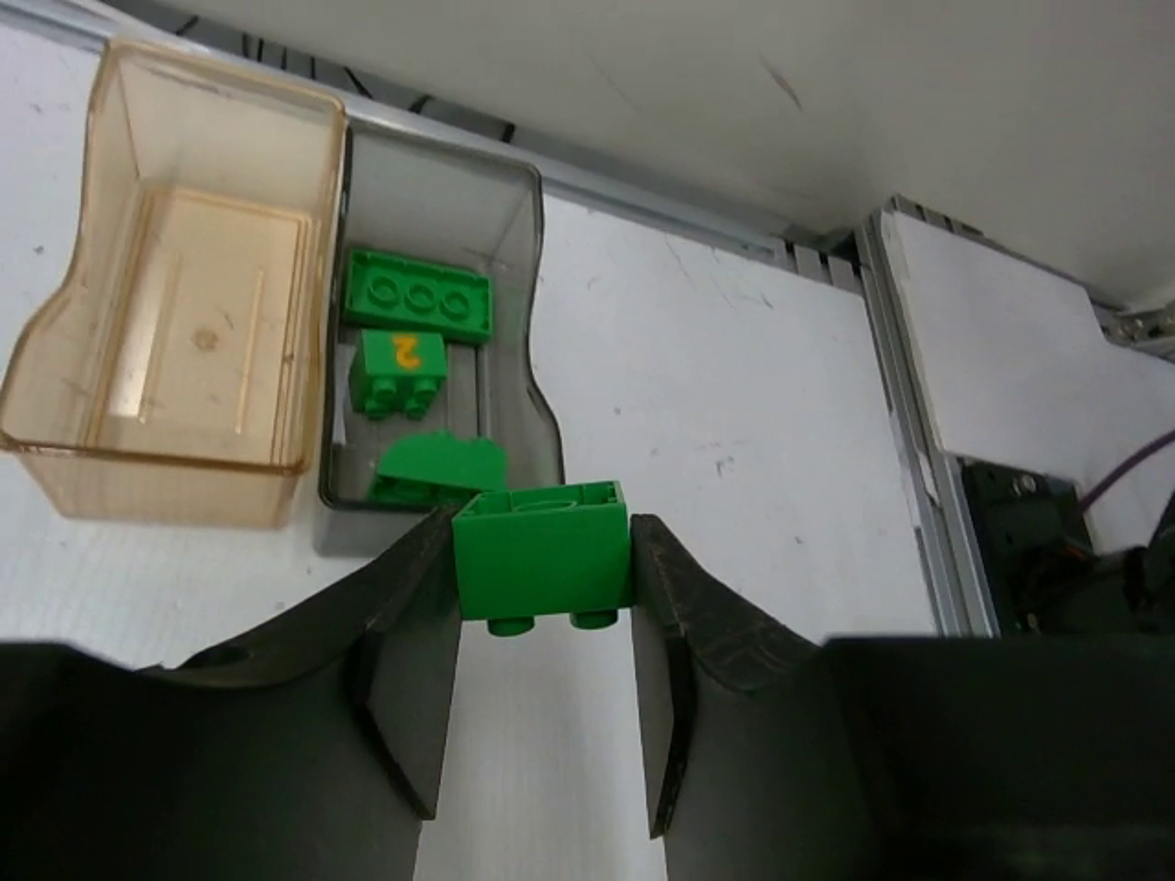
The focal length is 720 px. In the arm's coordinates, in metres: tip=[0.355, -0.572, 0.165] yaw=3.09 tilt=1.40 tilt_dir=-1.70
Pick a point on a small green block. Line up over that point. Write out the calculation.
Small green block: pixel (540, 551)
Where the gripper would land: (547, 528)
Error right in the picture ≈ -0.006 m
Error up in the picture ≈ -0.011 m
Picture right, in the arm's axes = (cos(yaw), sin(yaw)) = (cos(3.09), sin(3.09)) = (-0.999, 0.052)
Picture up, in the arm's axes = (-sin(yaw), cos(yaw)) = (-0.052, -0.999)
Move = error right × picture right + error up × picture up = -0.006 × (-0.999, 0.052) + (-0.011) × (-0.052, -0.999) = (0.007, 0.011) m
Target = tip + move = (0.355, -0.572) + (0.007, 0.011) = (0.362, -0.561) m
Distance to move = √(0.007² + 0.011²) = 0.013 m
Already lined up (within 0.02 m)? 0.013 < 0.02, so yes
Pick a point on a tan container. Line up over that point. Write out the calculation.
Tan container: pixel (160, 395)
Where the gripper would land: (547, 528)
Error right in the picture ≈ -0.103 m
Error up in the picture ≈ 0.089 m
Picture right, in the arm's axes = (cos(yaw), sin(yaw)) = (cos(3.09), sin(3.09)) = (-0.999, 0.052)
Picture up, in the arm's axes = (-sin(yaw), cos(yaw)) = (-0.052, -0.999)
Move = error right × picture right + error up × picture up = -0.103 × (-0.999, 0.052) + 0.089 × (-0.052, -0.999) = (0.098, -0.094) m
Target = tip + move = (0.355, -0.572) + (0.098, -0.094) = (0.453, -0.666) m
Distance to move = √(0.098² + (-0.094)²) = 0.136 m
Already lined up (within 0.02 m)? 0.136 ≥ 0.02, so no
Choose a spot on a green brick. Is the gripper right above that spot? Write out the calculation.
Green brick: pixel (397, 368)
Where the gripper would land: (547, 528)
Error right in the picture ≈ -0.022 m
Error up in the picture ≈ 0.101 m
Picture right, in the arm's axes = (cos(yaw), sin(yaw)) = (cos(3.09), sin(3.09)) = (-0.999, 0.052)
Picture up, in the arm's axes = (-sin(yaw), cos(yaw)) = (-0.052, -0.999)
Move = error right × picture right + error up × picture up = -0.022 × (-0.999, 0.052) + 0.101 × (-0.052, -0.999) = (0.017, -0.102) m
Target = tip + move = (0.355, -0.572) + (0.017, -0.102) = (0.372, -0.674) m
Distance to move = √(0.017² + (-0.102)²) = 0.103 m
Lined up (within 0.02 m)? 0.103 ≥ 0.02, so no
